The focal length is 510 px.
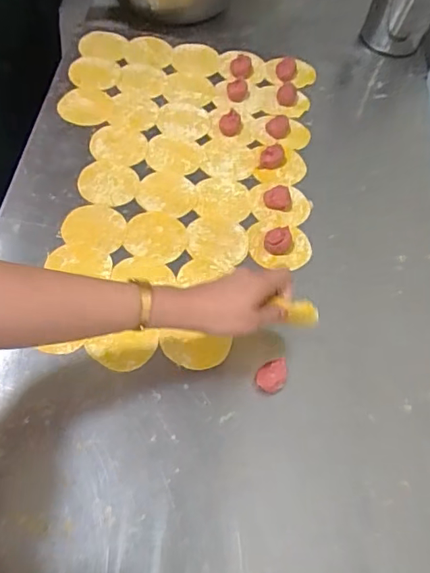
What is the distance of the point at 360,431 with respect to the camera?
1.885 feet

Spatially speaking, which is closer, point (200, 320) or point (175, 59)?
point (200, 320)

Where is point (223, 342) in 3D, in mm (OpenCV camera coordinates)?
(7, 67, 594)

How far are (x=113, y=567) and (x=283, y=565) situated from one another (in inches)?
6.36

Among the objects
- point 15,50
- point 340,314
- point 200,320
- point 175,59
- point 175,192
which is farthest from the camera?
point 15,50

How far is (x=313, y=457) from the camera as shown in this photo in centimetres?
55.1

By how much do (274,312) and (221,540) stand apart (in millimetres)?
227

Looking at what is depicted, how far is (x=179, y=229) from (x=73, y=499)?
364 millimetres

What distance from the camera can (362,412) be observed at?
1.923 ft

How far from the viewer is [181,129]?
795 mm

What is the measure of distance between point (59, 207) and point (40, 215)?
0.028m

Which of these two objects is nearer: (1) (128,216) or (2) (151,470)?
(2) (151,470)

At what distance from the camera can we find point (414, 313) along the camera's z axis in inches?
26.50

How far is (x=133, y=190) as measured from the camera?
708mm

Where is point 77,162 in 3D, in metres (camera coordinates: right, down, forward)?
(-0.198, -0.174, 0.722)

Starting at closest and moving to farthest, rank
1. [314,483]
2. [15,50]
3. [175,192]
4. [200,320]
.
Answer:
[200,320] → [314,483] → [175,192] → [15,50]

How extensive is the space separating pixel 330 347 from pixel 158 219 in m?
0.273

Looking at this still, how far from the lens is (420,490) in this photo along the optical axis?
547 millimetres

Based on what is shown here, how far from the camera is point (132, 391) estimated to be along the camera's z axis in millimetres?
550

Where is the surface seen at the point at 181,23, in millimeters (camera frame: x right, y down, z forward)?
(-66, -468, 954)

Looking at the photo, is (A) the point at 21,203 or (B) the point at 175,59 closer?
(A) the point at 21,203

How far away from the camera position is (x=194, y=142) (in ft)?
2.559

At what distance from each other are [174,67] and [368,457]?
2.166ft
